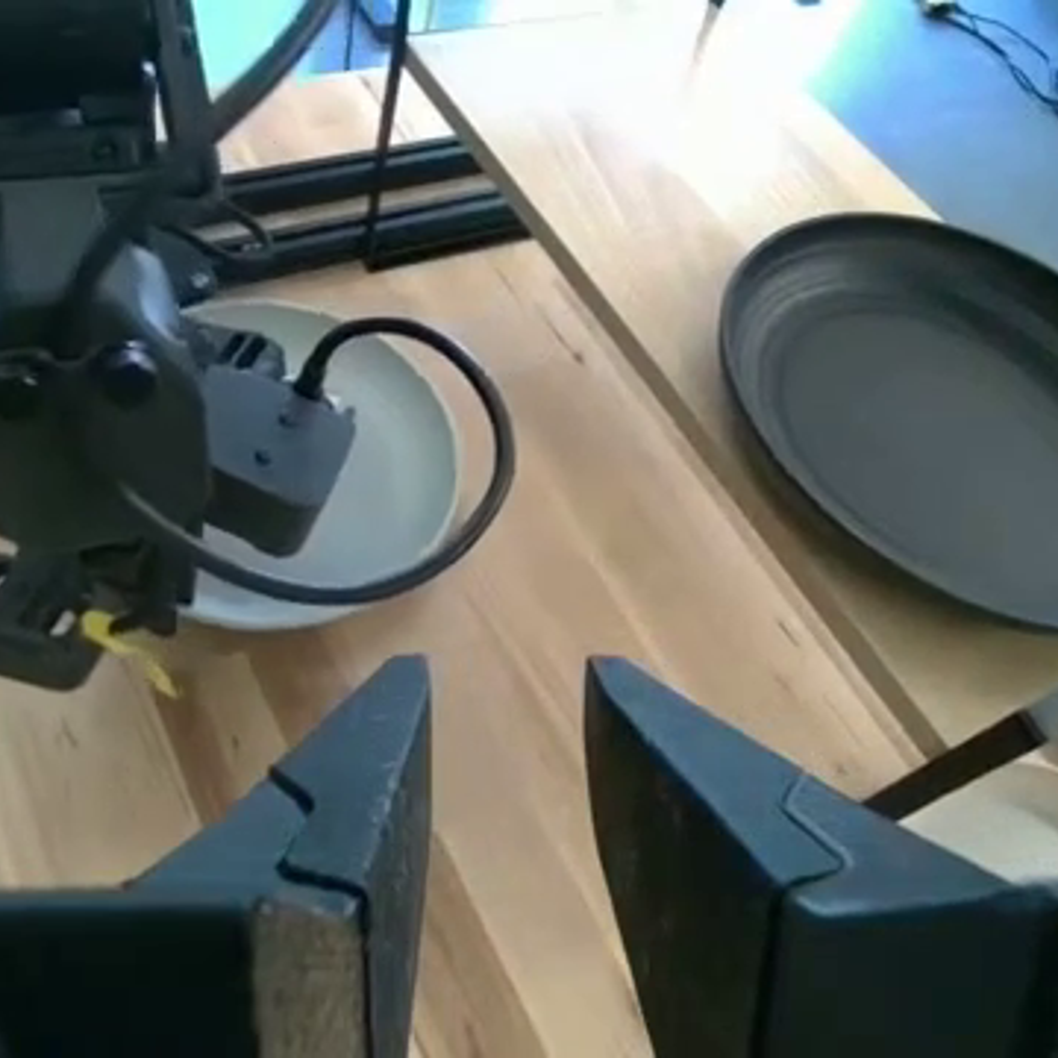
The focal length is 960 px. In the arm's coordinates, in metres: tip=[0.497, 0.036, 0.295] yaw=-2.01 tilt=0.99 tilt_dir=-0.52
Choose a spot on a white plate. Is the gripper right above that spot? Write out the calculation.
White plate: at (386, 518)
Where the gripper would land: (363, 1051)
Gap right in the image ≈ 0.002 m
Gap up in the image ≈ 0.241 m
Image right, in the arm's axes = (cos(yaw), sin(yaw)) = (cos(-2.01), sin(-2.01)) = (-0.425, -0.905)
Image up, in the arm's axes = (-sin(yaw), cos(yaw)) = (0.905, -0.425)
Move = gap right × image right + gap up × image up = 0.002 × (-0.425, -0.905) + 0.241 × (0.905, -0.425) = (0.217, -0.104) m
Target = tip + move = (0.497, 0.036) + (0.217, -0.104) = (0.714, -0.068) m
Length of the move = √(0.217² + (-0.104)²) = 0.241 m
Lined up (within 0.02 m)? 0.241 ≥ 0.02, so no
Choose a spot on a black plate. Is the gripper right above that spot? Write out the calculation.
Black plate: at (980, 421)
Where the gripper would land: (363, 1051)
Gap right in the image ≈ 0.226 m
Gap up in the image ≈ 0.205 m
Image right, in the arm's axes = (cos(yaw), sin(yaw)) = (cos(-2.01), sin(-2.01)) = (-0.425, -0.905)
Image up, in the arm's axes = (-sin(yaw), cos(yaw)) = (0.905, -0.425)
Move = gap right × image right + gap up × image up = 0.226 × (-0.425, -0.905) + 0.205 × (0.905, -0.425) = (0.089, -0.292) m
Target = tip + move = (0.497, 0.036) + (0.089, -0.292) = (0.586, -0.256) m
Length of the move = √(0.089² + (-0.292)²) = 0.305 m
Lined up (within 0.02 m)? 0.305 ≥ 0.02, so no
